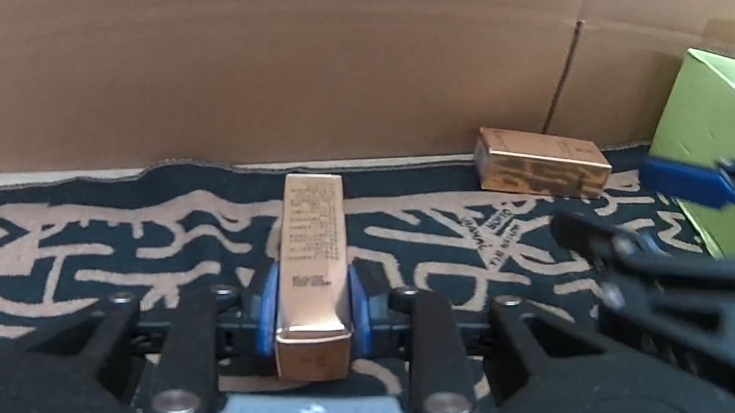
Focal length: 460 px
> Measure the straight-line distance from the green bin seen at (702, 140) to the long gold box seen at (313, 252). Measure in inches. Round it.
10 in.
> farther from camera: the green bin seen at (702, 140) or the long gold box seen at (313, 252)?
The green bin.
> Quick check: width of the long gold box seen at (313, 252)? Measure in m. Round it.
0.02 m.
